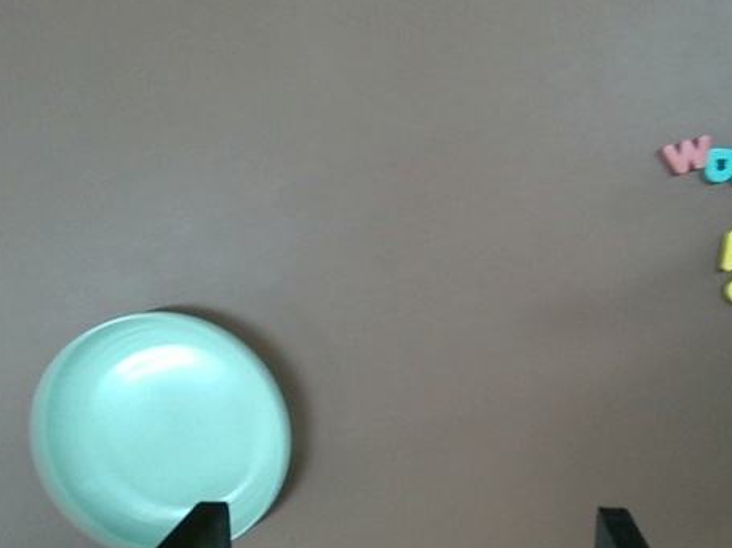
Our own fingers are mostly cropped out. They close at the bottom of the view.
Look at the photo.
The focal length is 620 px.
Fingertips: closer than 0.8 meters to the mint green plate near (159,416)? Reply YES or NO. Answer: YES
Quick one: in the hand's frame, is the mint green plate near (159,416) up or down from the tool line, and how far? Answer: 0.059 meters down
